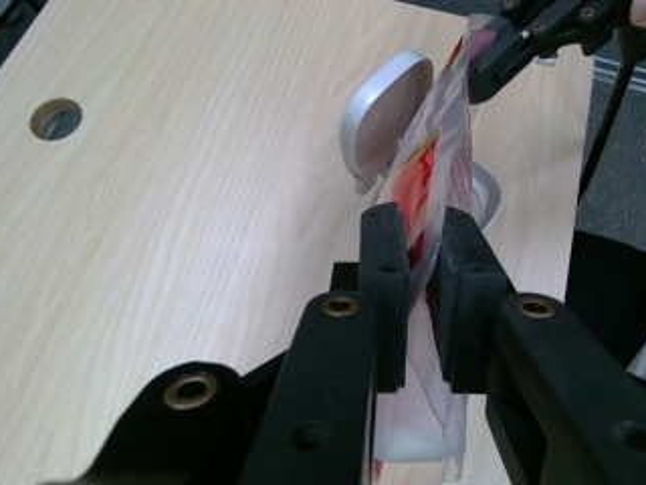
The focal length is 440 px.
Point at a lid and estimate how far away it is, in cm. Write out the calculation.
Pixel: (384, 106)
Edge pixels: (349, 171), (412, 51)
Size in the image = sqrt((412 - 349)^2 + (171 - 51)^2) = 136 px
Actual size ≈ 7.9 cm
Depth = focal length * actual size / size in the image = 440 * 7.9 / 136 = 25.6 cm
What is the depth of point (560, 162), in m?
0.435
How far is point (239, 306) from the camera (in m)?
0.375
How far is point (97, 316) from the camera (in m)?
0.368
